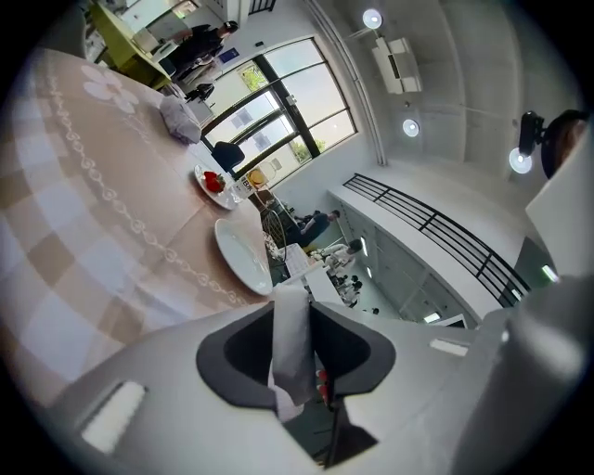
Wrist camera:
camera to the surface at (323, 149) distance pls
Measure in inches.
168.1 in, roughly.
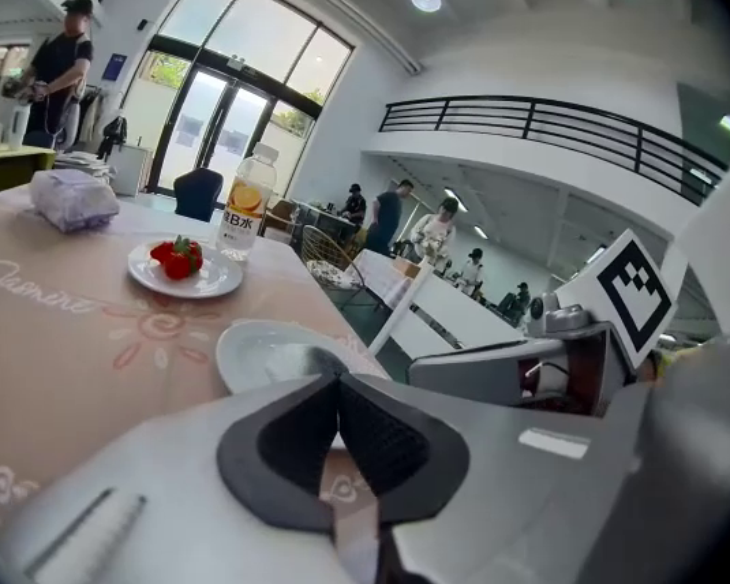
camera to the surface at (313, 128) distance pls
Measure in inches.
134.0 in, roughly.
